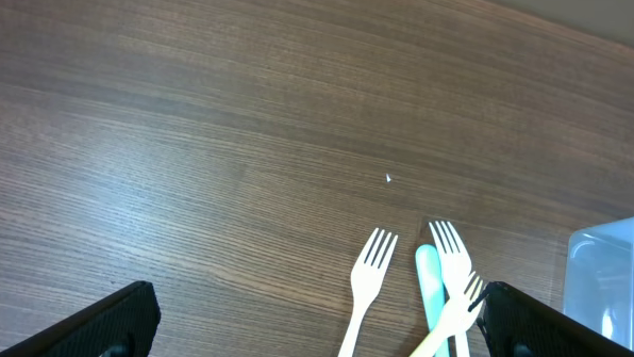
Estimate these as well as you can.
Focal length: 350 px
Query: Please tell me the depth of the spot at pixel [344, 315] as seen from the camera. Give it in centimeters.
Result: It's about 27.7 cm away.
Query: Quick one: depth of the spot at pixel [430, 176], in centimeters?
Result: Depth: 32.6 cm.
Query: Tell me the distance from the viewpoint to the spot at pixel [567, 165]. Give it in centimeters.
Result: Depth: 34.9 cm.
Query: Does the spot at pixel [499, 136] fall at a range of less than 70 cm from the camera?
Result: Yes
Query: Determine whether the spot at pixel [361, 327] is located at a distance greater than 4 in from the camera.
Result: Yes
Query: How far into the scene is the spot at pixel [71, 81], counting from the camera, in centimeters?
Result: It's 31.1 cm away.
